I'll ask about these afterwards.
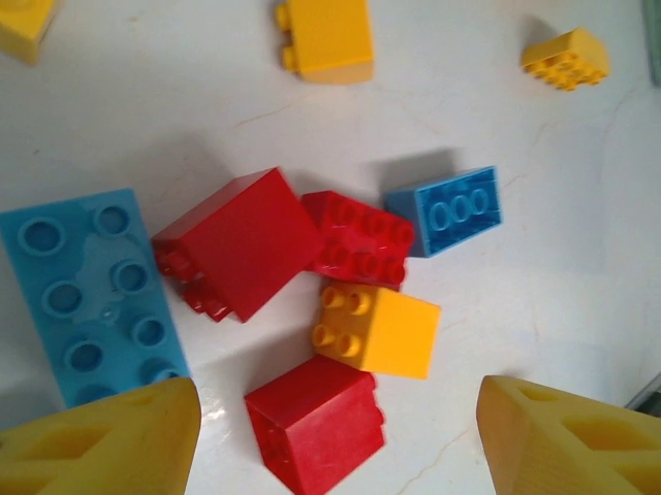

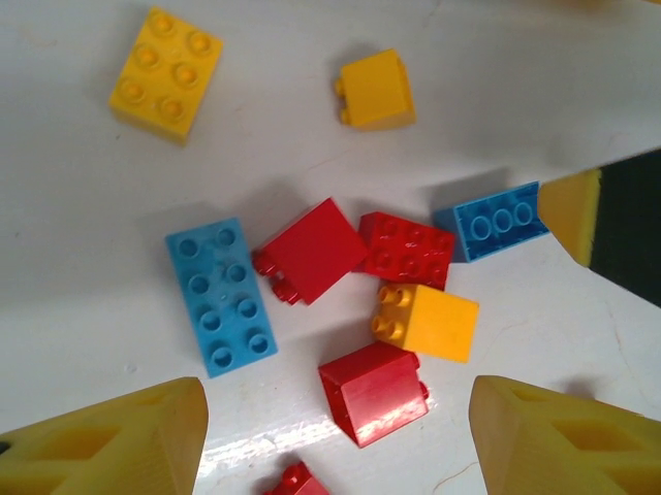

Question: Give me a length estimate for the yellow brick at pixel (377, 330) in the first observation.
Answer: about 2 inches

